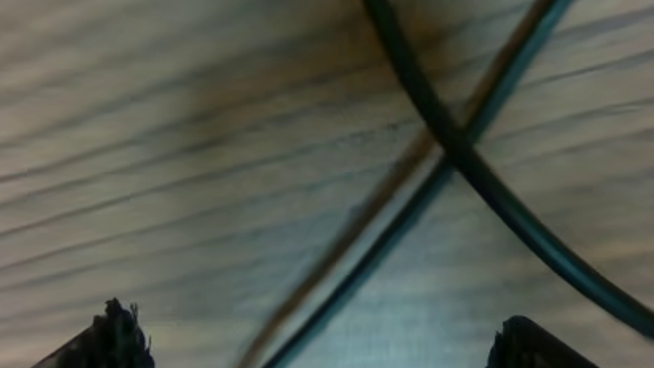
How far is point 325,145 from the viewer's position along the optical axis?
12.3cm

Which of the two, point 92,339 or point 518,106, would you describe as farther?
point 518,106

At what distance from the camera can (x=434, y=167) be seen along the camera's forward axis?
12.4 cm

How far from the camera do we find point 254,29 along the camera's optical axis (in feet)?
0.38

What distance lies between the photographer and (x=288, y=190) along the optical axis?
12.8cm

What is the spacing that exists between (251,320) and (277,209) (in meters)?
0.03

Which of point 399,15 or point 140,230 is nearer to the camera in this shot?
point 399,15

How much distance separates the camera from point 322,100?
12.0cm

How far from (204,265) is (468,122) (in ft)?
0.25

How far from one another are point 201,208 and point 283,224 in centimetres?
2.1

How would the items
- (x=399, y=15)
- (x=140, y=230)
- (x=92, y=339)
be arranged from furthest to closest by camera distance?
(x=140, y=230)
(x=399, y=15)
(x=92, y=339)

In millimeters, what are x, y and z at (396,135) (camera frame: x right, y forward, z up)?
(16, 122, 11)

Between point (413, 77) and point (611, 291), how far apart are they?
75 mm

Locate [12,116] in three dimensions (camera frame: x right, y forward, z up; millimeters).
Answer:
(-76, 125, 16)

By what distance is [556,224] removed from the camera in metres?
0.13

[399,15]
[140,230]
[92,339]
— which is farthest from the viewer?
[140,230]

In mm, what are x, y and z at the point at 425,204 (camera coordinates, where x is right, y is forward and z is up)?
(24, 127, -5)

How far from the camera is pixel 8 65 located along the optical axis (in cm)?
12.1

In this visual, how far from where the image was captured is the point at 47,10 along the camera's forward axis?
0.12 m

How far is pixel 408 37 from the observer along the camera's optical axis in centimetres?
11.3

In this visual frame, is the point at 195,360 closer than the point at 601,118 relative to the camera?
No

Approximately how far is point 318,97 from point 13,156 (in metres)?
0.08
